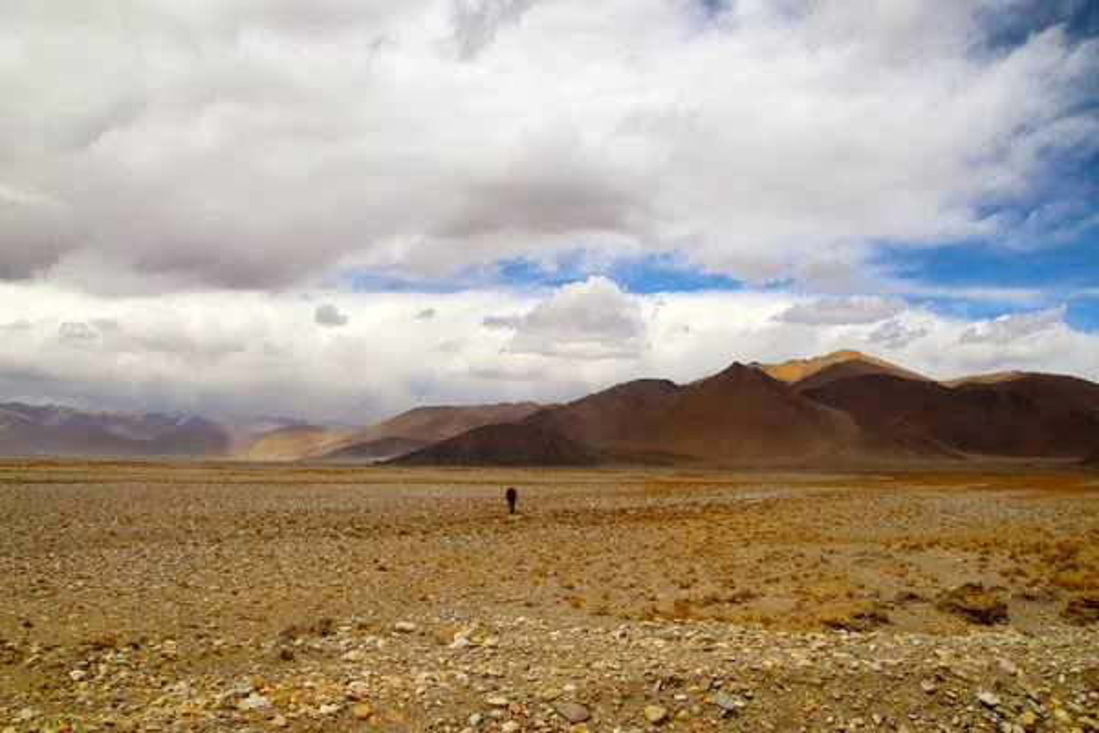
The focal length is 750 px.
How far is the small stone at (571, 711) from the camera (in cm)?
829.7
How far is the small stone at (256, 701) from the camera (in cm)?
865.6
